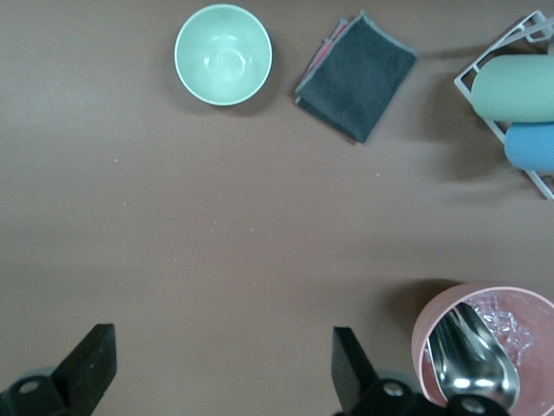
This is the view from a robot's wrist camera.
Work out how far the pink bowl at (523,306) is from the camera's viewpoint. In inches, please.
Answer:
Its depth is about 19.7 inches.
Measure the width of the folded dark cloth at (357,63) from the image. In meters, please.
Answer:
Probably around 0.120 meters.
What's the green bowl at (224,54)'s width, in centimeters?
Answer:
About 12.2 centimeters, judging by the image.
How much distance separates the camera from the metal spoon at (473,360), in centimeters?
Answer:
About 48.6 centimeters from the camera.
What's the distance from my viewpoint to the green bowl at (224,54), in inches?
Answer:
It's 19.5 inches away.
